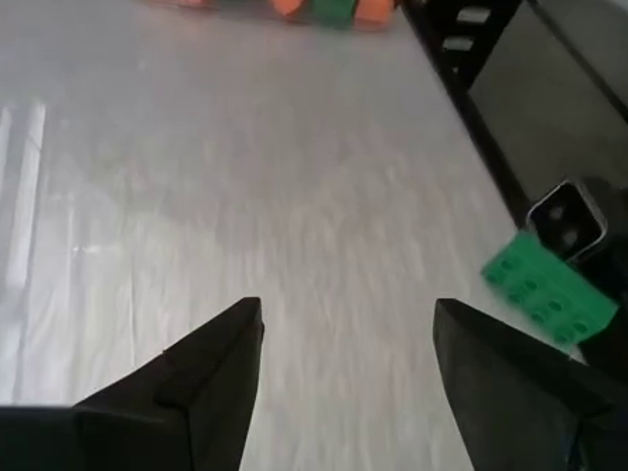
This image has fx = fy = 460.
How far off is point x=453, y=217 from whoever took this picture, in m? 0.312 m from the camera.
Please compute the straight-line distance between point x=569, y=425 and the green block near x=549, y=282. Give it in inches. About 8.6 in.
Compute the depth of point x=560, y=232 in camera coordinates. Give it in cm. The camera is 28.1 cm from point x=560, y=232.
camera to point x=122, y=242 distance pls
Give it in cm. Somewhere near 24.7 cm.
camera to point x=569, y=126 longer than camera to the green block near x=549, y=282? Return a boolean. true
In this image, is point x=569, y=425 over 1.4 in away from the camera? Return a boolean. true
